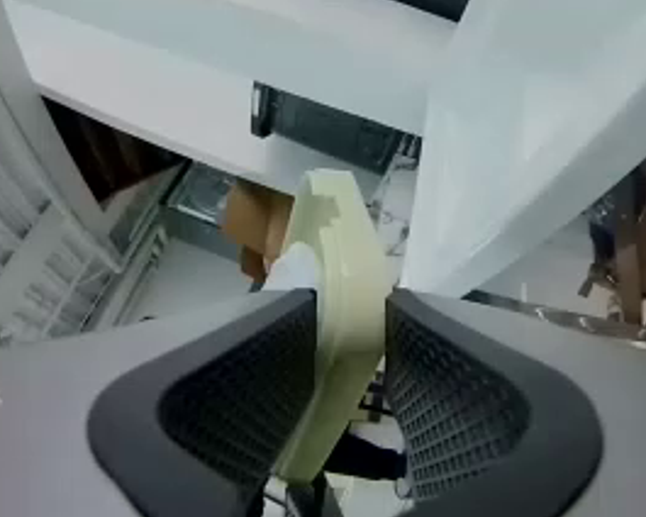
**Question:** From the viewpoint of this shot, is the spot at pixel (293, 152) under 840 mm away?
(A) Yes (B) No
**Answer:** (B) No

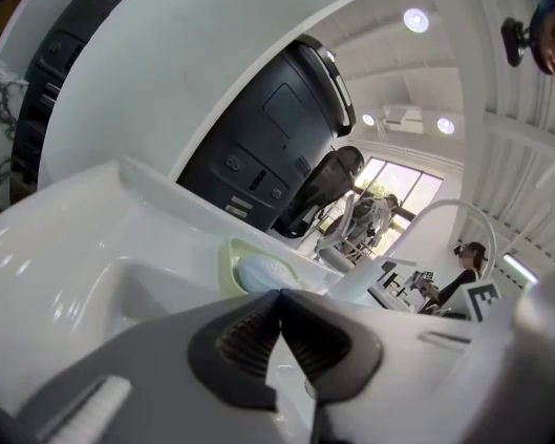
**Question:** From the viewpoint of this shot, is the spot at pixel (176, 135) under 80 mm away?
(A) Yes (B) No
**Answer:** (B) No

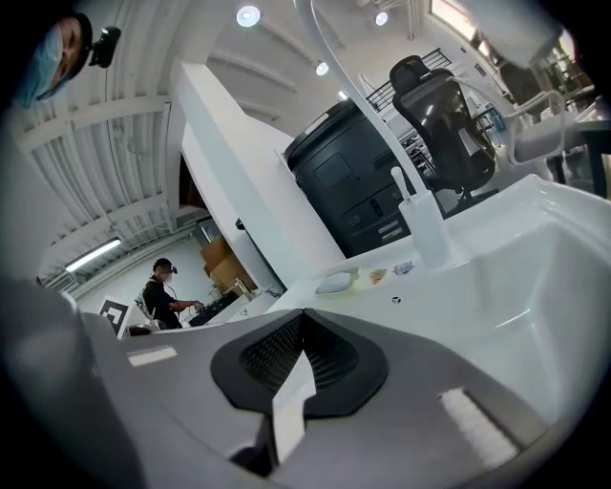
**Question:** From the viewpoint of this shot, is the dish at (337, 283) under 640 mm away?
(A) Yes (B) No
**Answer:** (A) Yes

